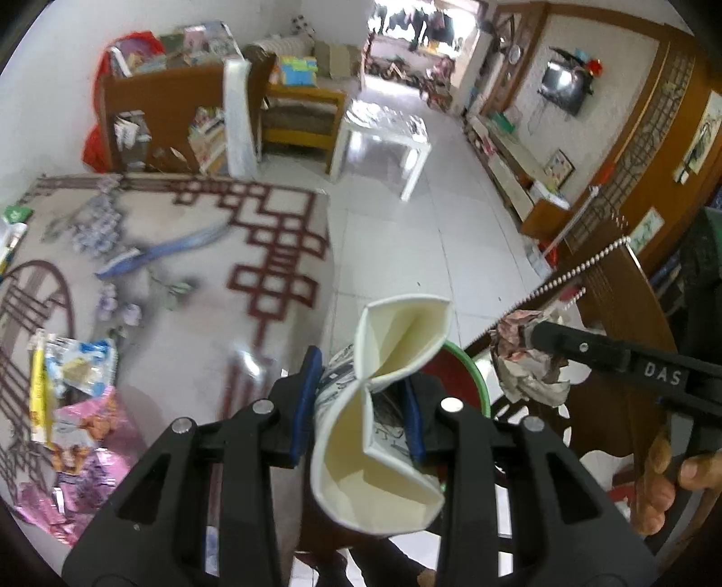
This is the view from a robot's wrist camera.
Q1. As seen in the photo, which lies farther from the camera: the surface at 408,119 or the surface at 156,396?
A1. the surface at 408,119

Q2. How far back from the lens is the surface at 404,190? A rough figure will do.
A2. 1.7 m

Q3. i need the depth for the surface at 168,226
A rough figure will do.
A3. 0.3 m

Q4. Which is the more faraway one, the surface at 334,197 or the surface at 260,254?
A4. the surface at 334,197

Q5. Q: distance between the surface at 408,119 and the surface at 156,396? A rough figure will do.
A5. 2.0 m

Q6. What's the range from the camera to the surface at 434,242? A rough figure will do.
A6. 1.6 m

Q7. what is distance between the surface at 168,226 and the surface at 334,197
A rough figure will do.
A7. 1.4 m

